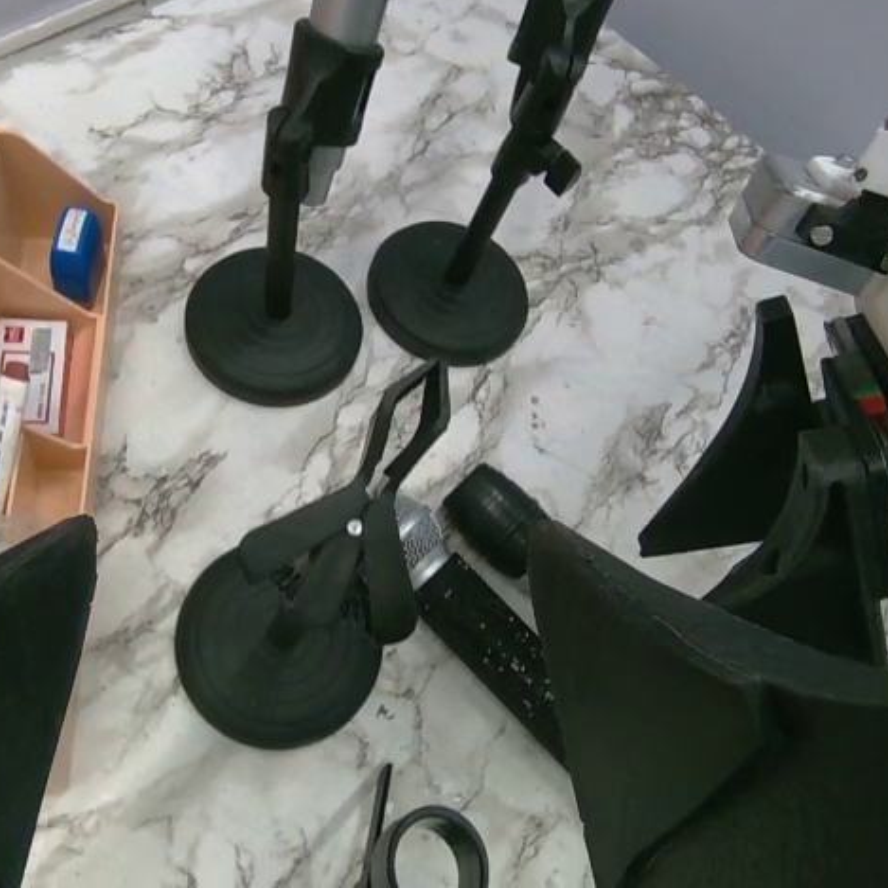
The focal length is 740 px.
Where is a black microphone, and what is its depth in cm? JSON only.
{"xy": [462, 608], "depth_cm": 38.6}
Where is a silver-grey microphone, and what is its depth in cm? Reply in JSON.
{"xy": [349, 6], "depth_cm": 32.1}
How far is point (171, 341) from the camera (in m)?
0.463
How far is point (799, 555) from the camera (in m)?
0.215
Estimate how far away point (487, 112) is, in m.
0.605
